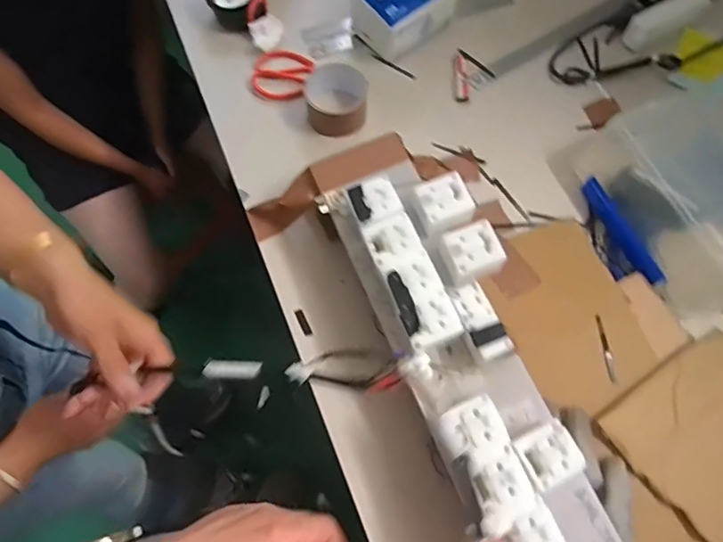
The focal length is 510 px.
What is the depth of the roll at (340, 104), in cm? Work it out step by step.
Endpoints: (336, 62), (336, 137)
Real span: about 10.0 cm
Span in the image = 137 - 62 = 75 px
Distance = focal length * real span / span in the image = 510 * 10.0 / 75 = 68.0 cm
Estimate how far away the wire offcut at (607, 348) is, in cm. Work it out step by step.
Endpoints: (599, 316), (613, 383)
Real span: about 7.5 cm
Span in the image = sqrt((613 - 599)^2 + (383 - 316)^2) = 68 px
Distance = focal length * real span / span in the image = 510 * 7.5 / 68 = 56.2 cm
